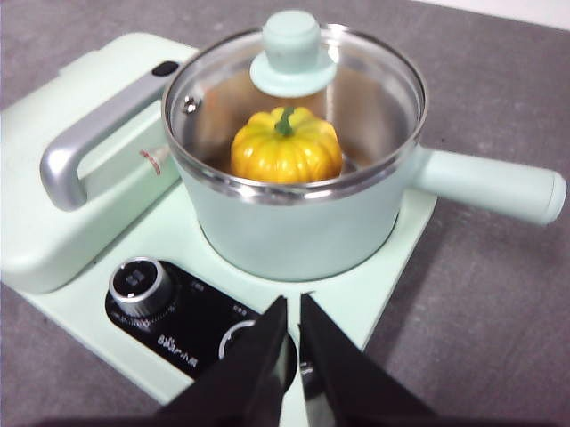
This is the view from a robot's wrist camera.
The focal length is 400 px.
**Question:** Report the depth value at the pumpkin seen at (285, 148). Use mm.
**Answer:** 274 millimetres.

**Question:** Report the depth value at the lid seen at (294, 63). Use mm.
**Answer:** 214 millimetres.

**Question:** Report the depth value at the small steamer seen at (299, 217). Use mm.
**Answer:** 211 millimetres.

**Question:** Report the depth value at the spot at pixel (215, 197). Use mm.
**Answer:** 218 millimetres.

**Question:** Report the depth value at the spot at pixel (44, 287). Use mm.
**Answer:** 262 millimetres.

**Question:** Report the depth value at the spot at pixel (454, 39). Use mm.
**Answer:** 550 millimetres.

